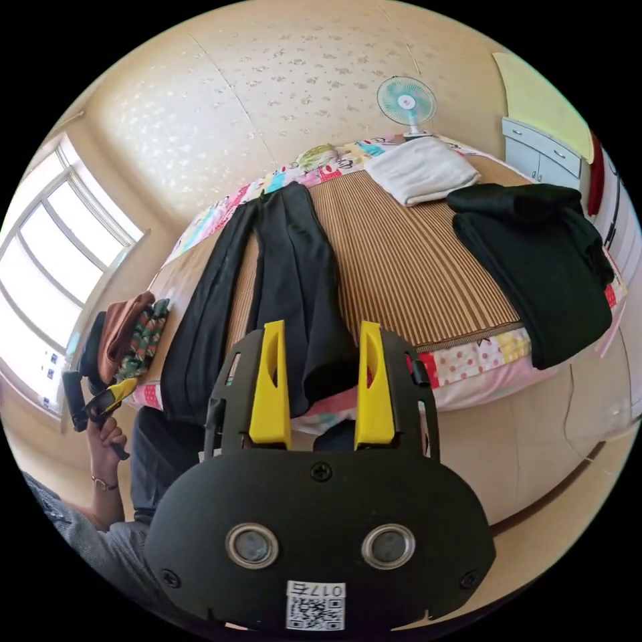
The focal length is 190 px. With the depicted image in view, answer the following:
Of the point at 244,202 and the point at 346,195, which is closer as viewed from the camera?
the point at 346,195

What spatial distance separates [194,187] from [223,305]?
63.17 inches

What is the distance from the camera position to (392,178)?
0.425 metres

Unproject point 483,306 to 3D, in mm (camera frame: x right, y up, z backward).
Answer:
(262, 31, -230)

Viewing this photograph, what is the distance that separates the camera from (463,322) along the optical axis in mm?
235

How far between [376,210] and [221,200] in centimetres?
149.9

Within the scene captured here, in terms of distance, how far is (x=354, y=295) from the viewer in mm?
330

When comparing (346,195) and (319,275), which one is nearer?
(319,275)

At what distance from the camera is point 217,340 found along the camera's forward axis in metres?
0.390

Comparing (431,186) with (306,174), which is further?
(306,174)

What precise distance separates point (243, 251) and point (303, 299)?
36.6 centimetres

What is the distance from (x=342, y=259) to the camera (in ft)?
1.267

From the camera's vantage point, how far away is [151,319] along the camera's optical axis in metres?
0.518

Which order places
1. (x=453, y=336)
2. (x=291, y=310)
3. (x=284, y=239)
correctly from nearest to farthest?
(x=453, y=336) → (x=291, y=310) → (x=284, y=239)

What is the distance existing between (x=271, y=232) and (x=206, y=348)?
1.319ft

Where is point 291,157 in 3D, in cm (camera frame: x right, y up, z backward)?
(-20.3, 127.9, -108.1)

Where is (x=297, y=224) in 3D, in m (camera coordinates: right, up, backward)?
(-0.065, 0.307, -0.519)

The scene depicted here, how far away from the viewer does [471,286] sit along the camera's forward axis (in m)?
0.253

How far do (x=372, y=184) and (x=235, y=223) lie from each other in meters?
0.608

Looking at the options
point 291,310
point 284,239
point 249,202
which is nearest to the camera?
point 291,310

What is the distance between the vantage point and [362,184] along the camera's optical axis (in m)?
0.550

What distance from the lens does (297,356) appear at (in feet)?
0.953

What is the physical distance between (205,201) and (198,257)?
1086 millimetres
